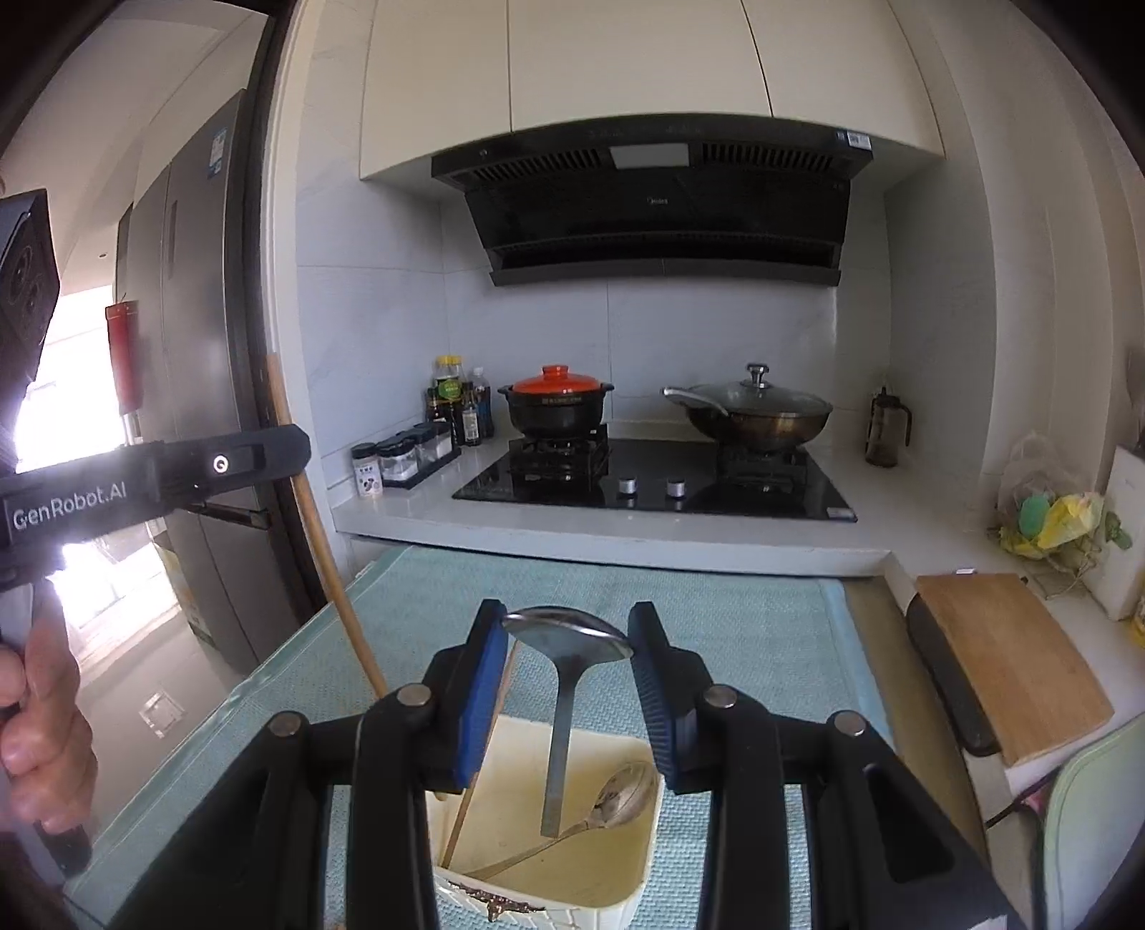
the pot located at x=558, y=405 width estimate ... 20.1 cm.
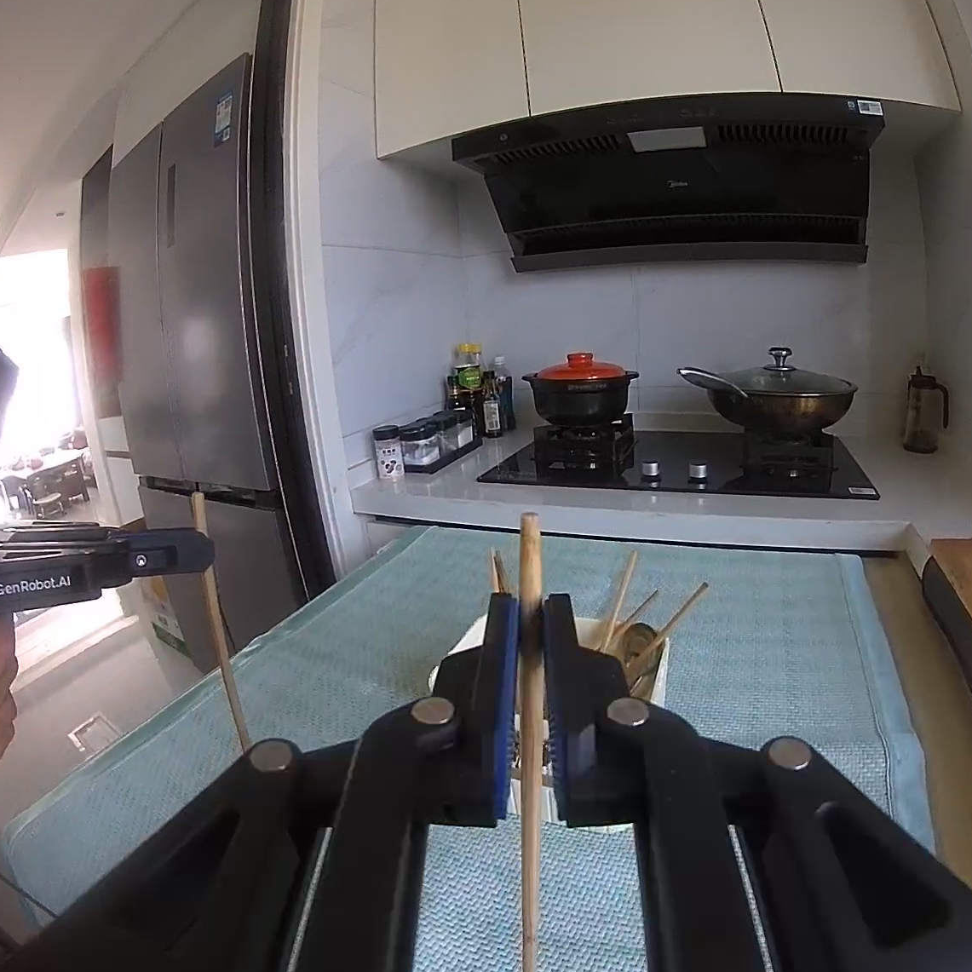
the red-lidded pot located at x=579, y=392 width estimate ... 20.0 cm.
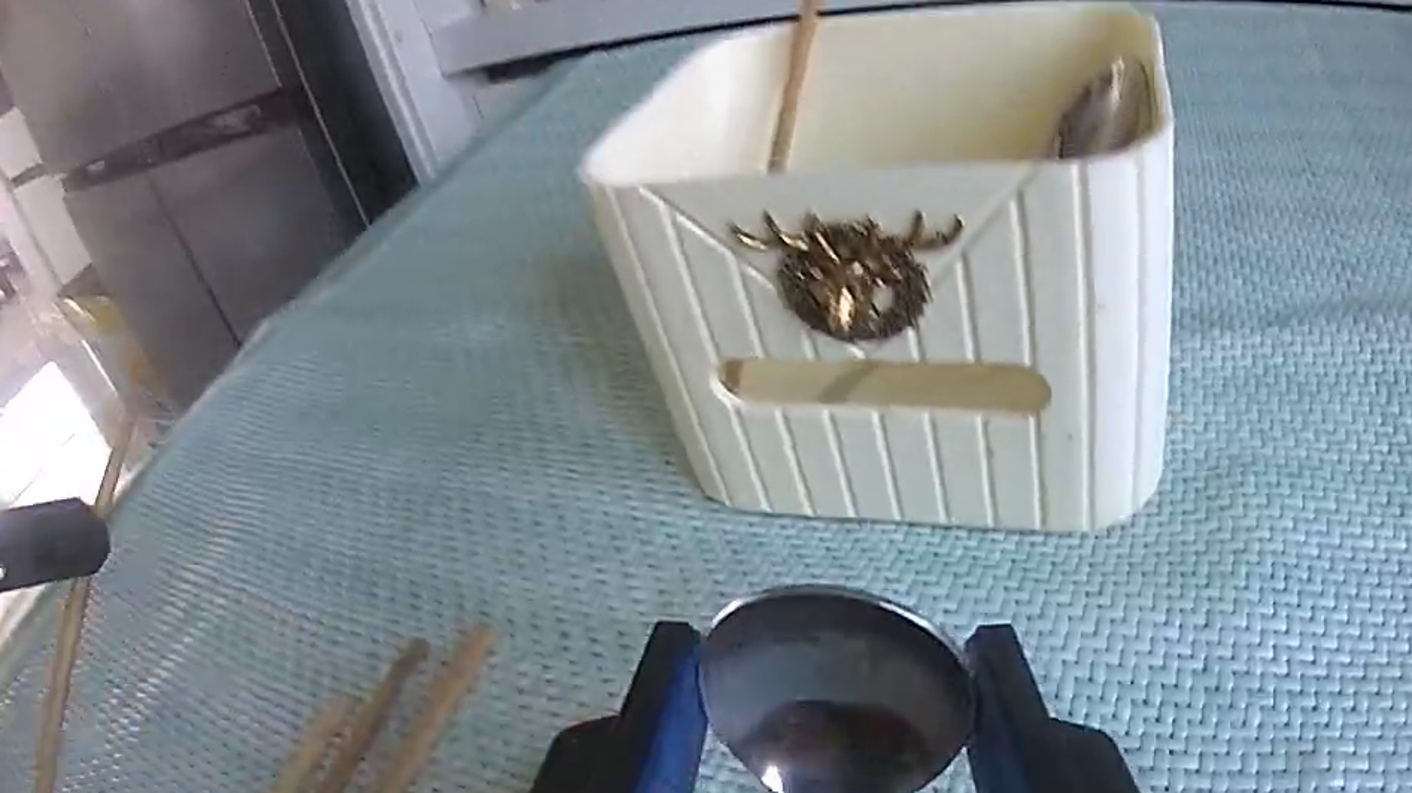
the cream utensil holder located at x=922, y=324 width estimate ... 14.9 cm.
